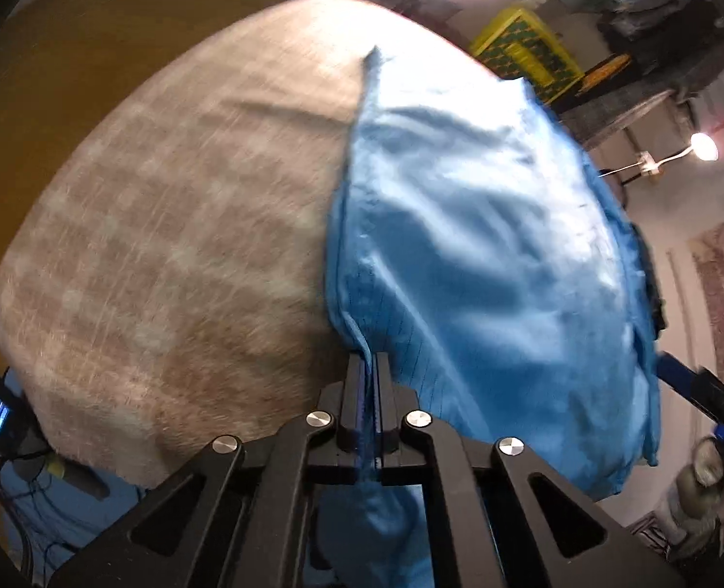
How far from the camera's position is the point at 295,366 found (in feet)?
0.400

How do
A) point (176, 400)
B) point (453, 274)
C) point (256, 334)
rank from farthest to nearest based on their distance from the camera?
1. point (453, 274)
2. point (256, 334)
3. point (176, 400)

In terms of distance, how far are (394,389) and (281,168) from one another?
11.6cm

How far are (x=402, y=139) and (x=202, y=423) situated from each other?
213 mm

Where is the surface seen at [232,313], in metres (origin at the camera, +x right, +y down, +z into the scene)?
(-0.053, 0.008, 0.114)

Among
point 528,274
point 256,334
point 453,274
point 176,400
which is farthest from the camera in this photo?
point 528,274

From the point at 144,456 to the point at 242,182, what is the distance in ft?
0.419

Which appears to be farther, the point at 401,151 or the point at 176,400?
the point at 401,151

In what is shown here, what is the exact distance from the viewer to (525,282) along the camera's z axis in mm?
205

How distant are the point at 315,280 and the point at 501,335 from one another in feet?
0.395

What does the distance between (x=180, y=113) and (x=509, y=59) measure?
1.073 metres

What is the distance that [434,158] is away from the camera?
0.671 ft

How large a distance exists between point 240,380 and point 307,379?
0.096ft

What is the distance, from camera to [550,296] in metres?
0.218

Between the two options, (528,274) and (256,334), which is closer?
(256,334)

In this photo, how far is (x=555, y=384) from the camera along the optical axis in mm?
187

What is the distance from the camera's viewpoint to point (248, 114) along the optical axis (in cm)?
13.2

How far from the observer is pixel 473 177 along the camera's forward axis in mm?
215

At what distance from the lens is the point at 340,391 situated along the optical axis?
0.098 meters

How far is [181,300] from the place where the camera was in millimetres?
105

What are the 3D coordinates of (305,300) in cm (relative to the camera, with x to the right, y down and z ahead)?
(-2.5, 0.3, 13.1)

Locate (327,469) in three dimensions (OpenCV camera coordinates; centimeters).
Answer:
(-0.9, 4.6, 6.8)
